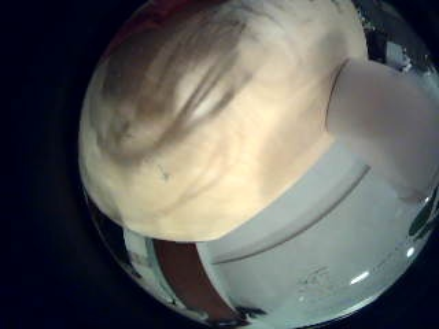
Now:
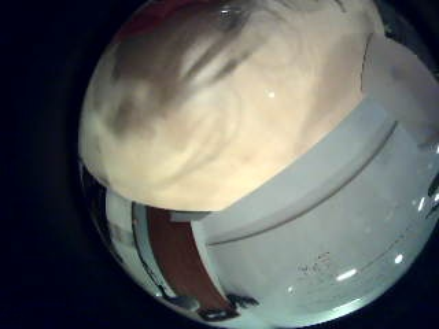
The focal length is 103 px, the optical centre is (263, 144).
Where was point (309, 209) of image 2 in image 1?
[304, 229]
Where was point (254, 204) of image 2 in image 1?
[253, 227]
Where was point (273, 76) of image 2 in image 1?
[213, 186]
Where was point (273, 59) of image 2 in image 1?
[207, 181]
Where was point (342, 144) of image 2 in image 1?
[331, 165]
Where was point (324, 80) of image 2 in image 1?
[266, 165]
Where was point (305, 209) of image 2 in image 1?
[300, 229]
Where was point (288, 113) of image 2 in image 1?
[240, 193]
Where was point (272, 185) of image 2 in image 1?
[267, 209]
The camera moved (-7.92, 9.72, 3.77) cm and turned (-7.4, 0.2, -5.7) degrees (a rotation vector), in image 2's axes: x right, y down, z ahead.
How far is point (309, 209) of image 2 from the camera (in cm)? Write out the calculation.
Match in image 1: (304, 229)
Lens distortion: too large to triangulate
Depth ~ 54.6 cm
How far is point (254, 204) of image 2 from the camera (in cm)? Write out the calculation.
Match in image 1: (253, 227)
Lens distortion: too large to triangulate
Depth ~ 74.0 cm
